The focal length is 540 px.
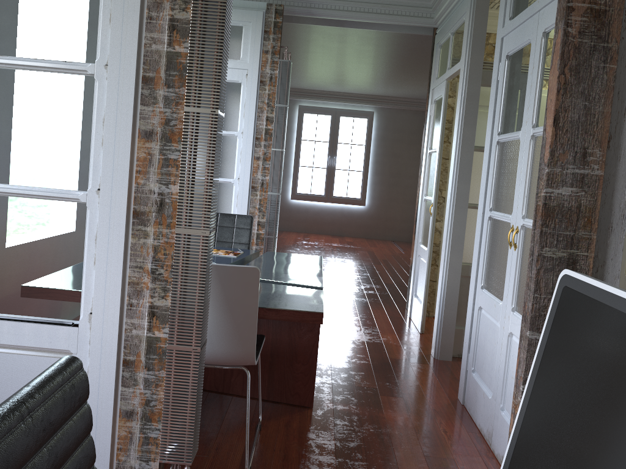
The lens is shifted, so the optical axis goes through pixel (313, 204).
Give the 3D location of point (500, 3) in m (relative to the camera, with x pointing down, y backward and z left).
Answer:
(-1.18, -3.18, -1.10)

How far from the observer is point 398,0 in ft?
16.5

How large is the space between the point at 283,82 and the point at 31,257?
3.32m

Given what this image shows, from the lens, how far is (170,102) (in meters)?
1.79

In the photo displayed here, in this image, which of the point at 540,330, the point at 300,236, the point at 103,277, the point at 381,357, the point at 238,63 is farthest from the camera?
the point at 300,236

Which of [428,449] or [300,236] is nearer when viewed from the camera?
[428,449]

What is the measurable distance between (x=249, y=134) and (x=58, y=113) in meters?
3.10

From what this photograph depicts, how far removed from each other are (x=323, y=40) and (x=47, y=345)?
5795 millimetres

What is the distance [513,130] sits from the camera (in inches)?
113

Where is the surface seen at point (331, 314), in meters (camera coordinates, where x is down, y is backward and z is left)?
(1.03, -5.08, -0.18)

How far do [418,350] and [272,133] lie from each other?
2250 millimetres

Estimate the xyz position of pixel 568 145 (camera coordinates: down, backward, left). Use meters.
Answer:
(-0.18, -1.69, -0.79)

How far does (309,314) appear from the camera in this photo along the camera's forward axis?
256 cm

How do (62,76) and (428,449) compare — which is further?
(428,449)

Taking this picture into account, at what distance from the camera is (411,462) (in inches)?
100

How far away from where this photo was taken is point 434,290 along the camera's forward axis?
5.31 metres

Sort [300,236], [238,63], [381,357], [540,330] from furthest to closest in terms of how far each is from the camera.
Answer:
[300,236] → [238,63] → [381,357] → [540,330]

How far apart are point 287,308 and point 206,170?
102cm

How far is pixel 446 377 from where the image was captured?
3700 mm

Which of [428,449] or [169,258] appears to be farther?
[428,449]

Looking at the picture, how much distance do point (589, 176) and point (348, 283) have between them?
504 centimetres

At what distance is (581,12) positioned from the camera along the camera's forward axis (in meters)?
1.66

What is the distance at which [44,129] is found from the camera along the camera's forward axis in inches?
72.3
